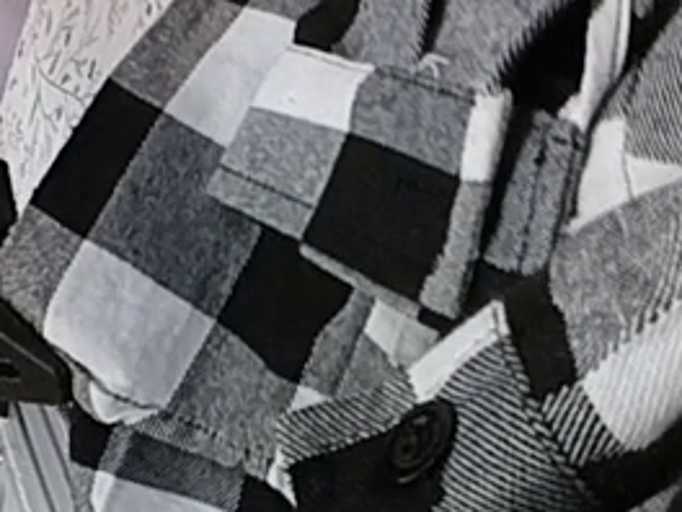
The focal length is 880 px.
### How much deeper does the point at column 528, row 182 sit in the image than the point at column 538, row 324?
roughly 2.6 centimetres

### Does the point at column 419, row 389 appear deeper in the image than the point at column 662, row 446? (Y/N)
Y

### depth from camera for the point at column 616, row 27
roughly 14.5 centimetres

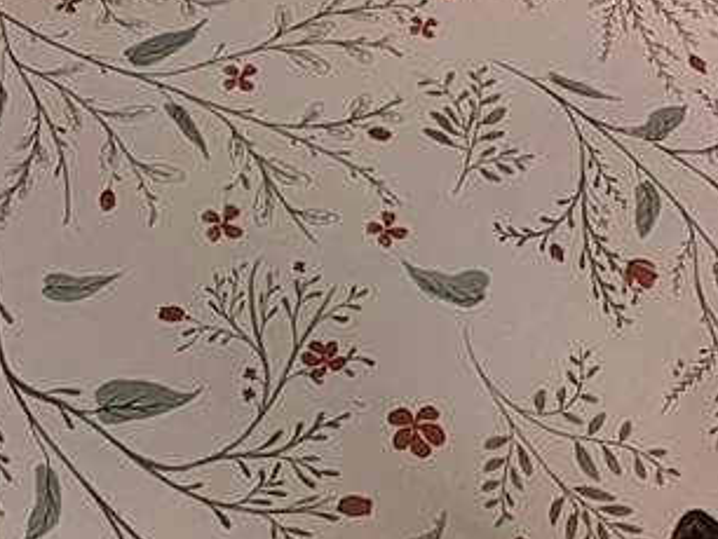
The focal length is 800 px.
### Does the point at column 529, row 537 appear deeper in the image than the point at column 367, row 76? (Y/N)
N

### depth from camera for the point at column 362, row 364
roughly 24.5 centimetres

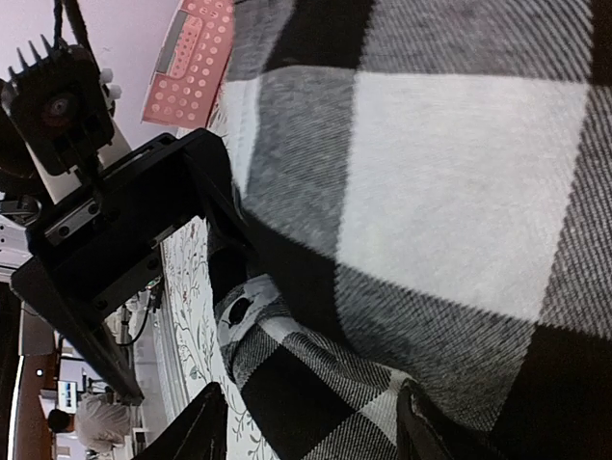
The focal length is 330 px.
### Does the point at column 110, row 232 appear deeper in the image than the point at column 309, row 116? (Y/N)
Y

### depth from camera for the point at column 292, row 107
roughly 7.7 centimetres

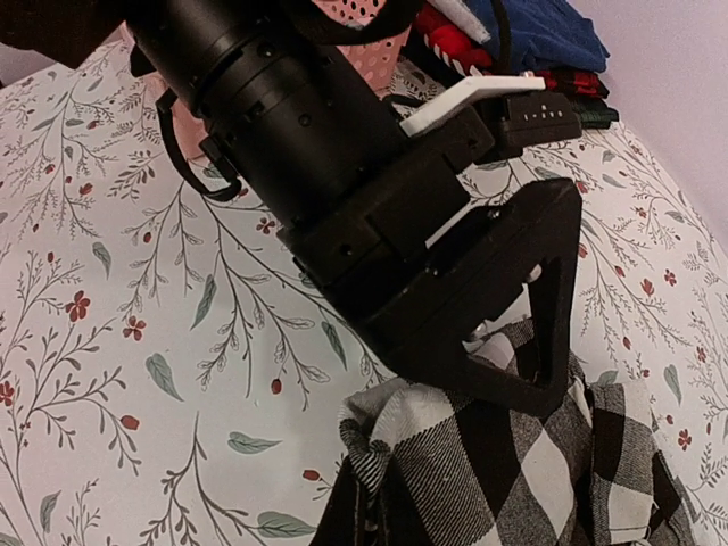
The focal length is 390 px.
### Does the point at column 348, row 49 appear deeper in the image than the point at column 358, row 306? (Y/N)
Y

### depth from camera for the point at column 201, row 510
roughly 15.5 centimetres

